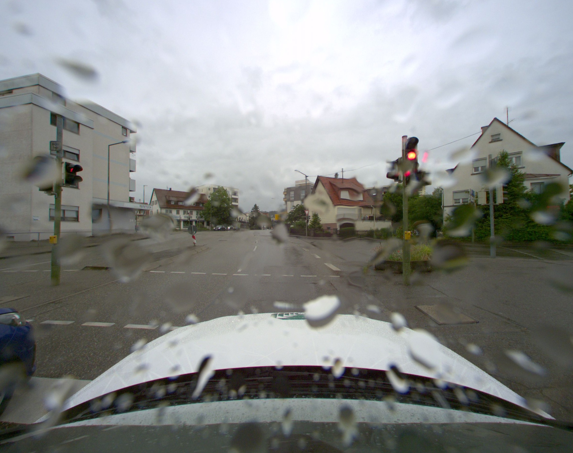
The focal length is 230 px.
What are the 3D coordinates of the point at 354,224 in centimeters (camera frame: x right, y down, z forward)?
(873, -21, 2990)

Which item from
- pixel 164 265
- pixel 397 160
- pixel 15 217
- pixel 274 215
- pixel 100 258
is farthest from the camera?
pixel 274 215

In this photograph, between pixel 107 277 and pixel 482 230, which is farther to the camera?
pixel 482 230

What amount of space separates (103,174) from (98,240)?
1189 centimetres

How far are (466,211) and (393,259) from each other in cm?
2085

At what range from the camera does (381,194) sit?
54.3m

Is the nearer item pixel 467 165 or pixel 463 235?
pixel 463 235

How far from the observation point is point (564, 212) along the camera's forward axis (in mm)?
16474

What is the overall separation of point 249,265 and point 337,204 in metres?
25.5

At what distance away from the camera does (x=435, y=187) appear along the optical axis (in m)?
29.7

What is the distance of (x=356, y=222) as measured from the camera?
30.1 metres

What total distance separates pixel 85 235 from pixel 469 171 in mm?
39241

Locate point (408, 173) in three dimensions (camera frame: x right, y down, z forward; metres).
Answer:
(2.81, -1.21, 5.32)

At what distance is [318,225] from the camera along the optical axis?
31.7 metres

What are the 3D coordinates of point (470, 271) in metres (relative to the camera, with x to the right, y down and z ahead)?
(5.22, 1.26, 6.56)

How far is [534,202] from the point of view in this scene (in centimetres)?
1730

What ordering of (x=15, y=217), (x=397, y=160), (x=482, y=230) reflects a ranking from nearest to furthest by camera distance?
(x=397, y=160) < (x=482, y=230) < (x=15, y=217)

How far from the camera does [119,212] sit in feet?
98.4

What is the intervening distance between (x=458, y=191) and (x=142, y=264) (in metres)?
27.0

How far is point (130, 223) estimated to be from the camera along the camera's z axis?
104 ft

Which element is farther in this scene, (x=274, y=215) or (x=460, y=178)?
(x=274, y=215)

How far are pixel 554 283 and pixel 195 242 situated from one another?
15089mm

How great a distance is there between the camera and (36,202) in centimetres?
2030
